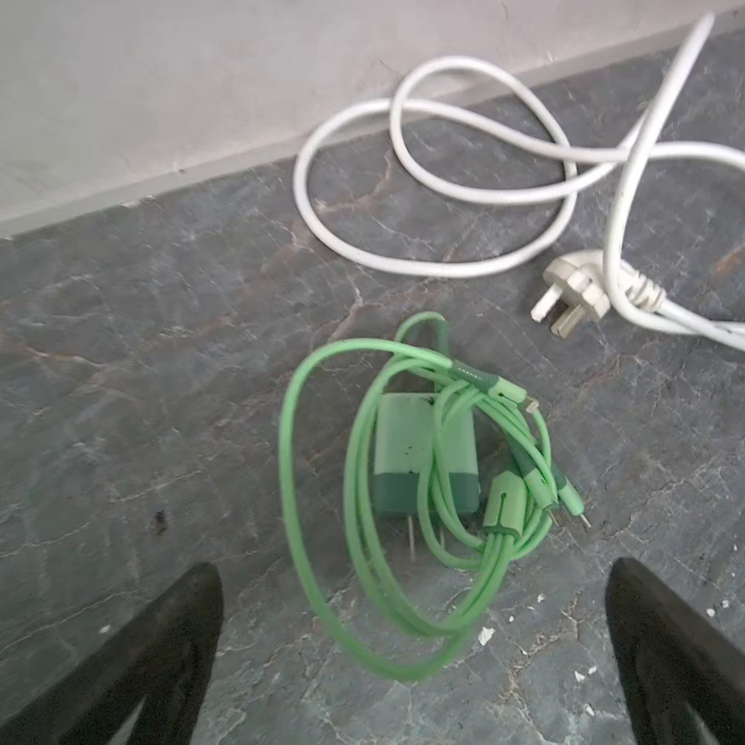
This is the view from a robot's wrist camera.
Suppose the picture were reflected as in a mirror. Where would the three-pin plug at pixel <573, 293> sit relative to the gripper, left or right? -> Left
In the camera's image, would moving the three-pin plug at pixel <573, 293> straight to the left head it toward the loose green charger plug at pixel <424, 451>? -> Yes
